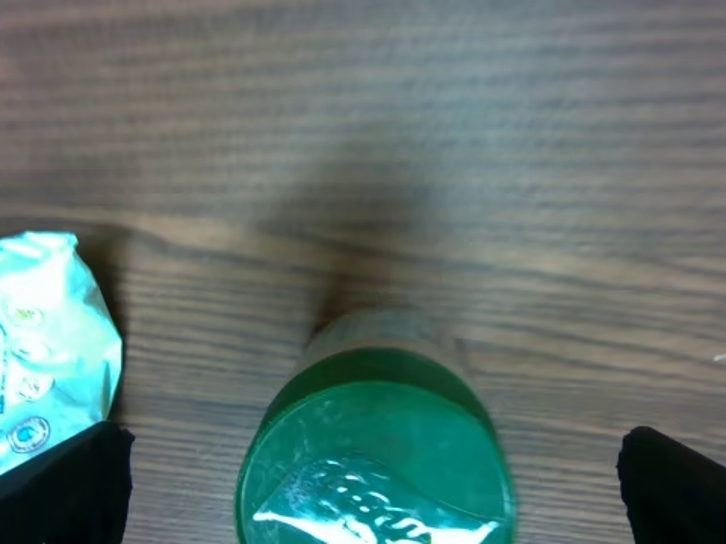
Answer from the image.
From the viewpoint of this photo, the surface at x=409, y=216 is 18.6 cm away.
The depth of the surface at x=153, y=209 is 19.2 cm.
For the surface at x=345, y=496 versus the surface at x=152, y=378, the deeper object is the surface at x=152, y=378.
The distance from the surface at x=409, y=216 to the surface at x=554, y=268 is 5.9 cm.
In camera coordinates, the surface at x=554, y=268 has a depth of 18.5 cm.
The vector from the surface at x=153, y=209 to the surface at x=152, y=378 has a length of 6.8 cm.
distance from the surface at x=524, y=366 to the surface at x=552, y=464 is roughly 4.3 cm
